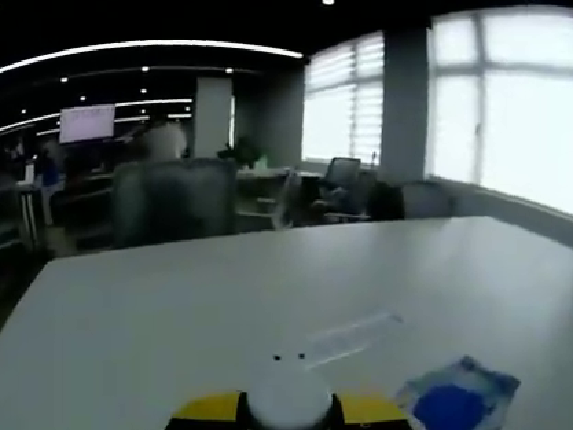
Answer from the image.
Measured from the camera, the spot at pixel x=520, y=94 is 171 cm away.
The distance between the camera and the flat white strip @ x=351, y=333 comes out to 40 cm.
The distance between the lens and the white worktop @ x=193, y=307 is 48 cm.
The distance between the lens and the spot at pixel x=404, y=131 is 293 cm.
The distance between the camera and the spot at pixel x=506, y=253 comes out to 72 cm.
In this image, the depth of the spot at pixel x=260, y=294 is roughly 52 cm.
